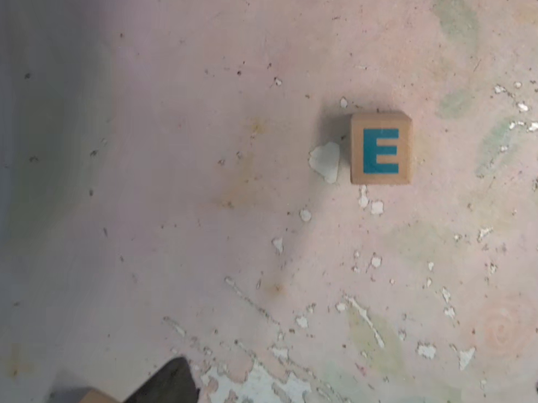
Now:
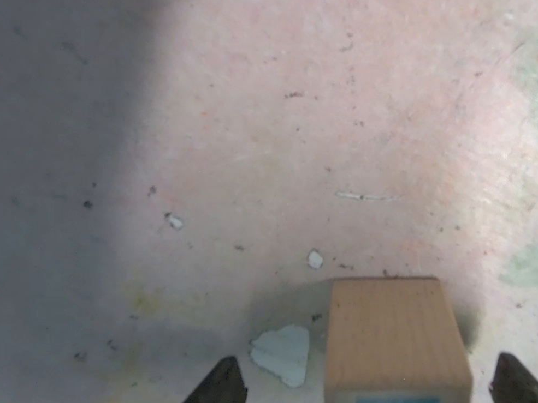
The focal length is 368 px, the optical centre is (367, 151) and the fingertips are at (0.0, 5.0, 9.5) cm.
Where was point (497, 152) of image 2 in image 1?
[427, 44]
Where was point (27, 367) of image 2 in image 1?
[194, 169]
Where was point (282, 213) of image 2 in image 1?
[328, 77]
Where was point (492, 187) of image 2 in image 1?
[426, 62]
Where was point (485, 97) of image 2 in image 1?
[420, 18]
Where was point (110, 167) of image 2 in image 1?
[252, 53]
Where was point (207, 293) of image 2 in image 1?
[289, 122]
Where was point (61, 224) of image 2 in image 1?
[225, 83]
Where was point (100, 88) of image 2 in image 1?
[253, 15]
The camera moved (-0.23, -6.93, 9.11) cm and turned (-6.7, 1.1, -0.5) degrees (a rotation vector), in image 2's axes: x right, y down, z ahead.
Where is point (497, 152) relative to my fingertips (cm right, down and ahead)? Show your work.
Match in image 1: (427, 44)
Lens distortion: small, but non-square pixels can throw off triangulation
Estimated depth ~ 8.2 cm
Right of the camera = (x - centre x) * depth / focal length = (497 - 367) * 8.2 / 368 = 2.9 cm
Down from the camera = (y - centre y) * depth / focal length = (152 - 151) * 8.2 / 368 = 0.0 cm
From the fingertips = (right, down, depth) - fingertips = (2.9, 0.0, 8.2) - (0.0, 5.0, 9.5) = (2.9, -5.0, -1.3) cm
Is that point where the fingertips would close? no
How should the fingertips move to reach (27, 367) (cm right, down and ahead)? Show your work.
Match in image 1: (194, 169)
Lens distortion: small
Corrected for the turn = (194, 169) rotated by (6.7, -1.1, 0.5) degrees = (185, 124)
Parallax in y = 124 - 367 = -243 px
Pixels from centre = 124 - 151 = -27 px
Depth = (focal length * move down - pixels from centre * move ahead) / parallax = (368 * (-6.93) - (-27) * 9.11) / (-243) = (-2550.24 - (-245.97)) / (-243) = -2304.27 / (-243) = 9.5 cm
Right of the camera ~ -8.8 cm
Down from the camera ~ 5.2 cm
From the fingertips = (right, down, depth) - fingertips = (-8.8, 5.2, 9.5) - (0.0, 5.0, 9.5) = (-8.8, 0.2, 0.0) cm
Is that point where the fingertips would close? no
